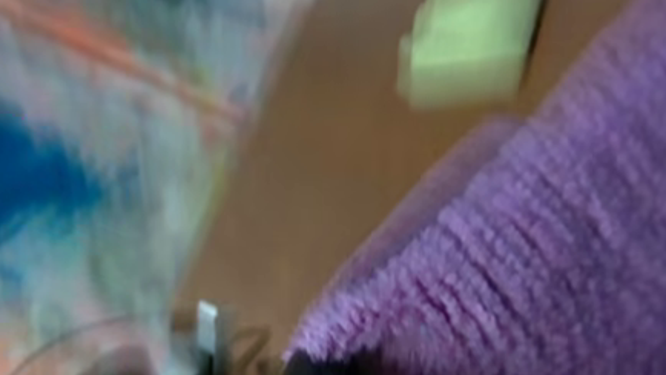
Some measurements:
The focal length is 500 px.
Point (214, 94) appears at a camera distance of 1.225 m.
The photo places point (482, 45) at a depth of 0.553 m.
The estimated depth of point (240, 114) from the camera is 1.263 m.
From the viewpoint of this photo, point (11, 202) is 1.089 m away.
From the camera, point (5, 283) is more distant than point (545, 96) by 0.608 m.
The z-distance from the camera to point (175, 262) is 1.273 m.
